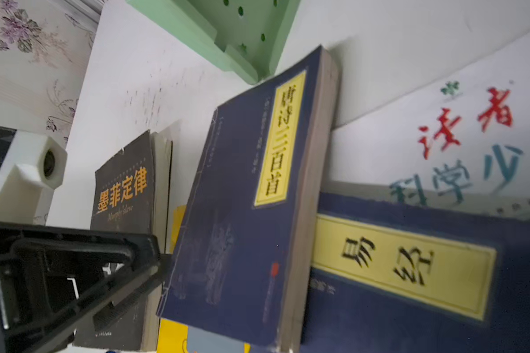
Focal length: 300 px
If you sort the wide navy book seen at <480, 323> and the small navy book seen at <239, 230> by x ascending, which is at index 0, the small navy book seen at <239, 230> or the wide navy book seen at <480, 323>?
=> The small navy book
Starting your eye at the wide navy book seen at <480, 323> in the image and moving it to the black book seen at <121, 203>, does your gaze move left or right?
=> Left
If a reach ended at the black book seen at <121, 203> instead of the small navy book seen at <239, 230>, which way must the arm go to fix it, left or right?
=> Right
If the image is revealed gradually from the bottom up, which of the wide navy book seen at <480, 323> or the black book seen at <121, 203> appears first?
=> The wide navy book
